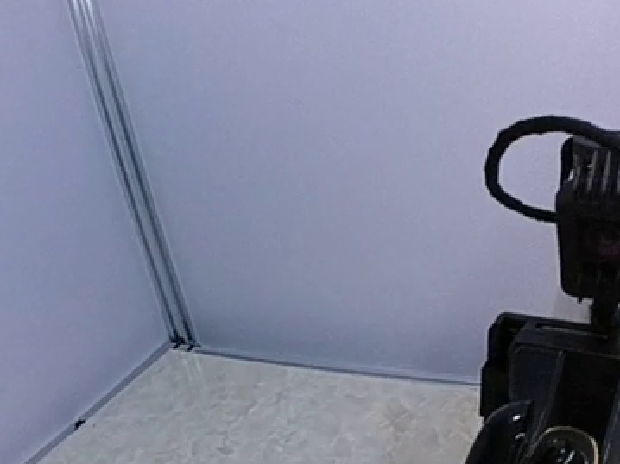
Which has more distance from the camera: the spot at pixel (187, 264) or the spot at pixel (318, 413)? the spot at pixel (187, 264)
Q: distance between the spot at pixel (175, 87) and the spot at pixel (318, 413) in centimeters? 47.9 centimetres
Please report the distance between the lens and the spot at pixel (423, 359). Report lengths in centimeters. 81.1 centimetres
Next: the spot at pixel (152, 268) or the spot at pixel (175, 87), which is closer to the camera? the spot at pixel (175, 87)
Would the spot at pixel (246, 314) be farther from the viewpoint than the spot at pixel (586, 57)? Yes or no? yes
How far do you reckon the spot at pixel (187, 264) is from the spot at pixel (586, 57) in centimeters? 65.4 centimetres
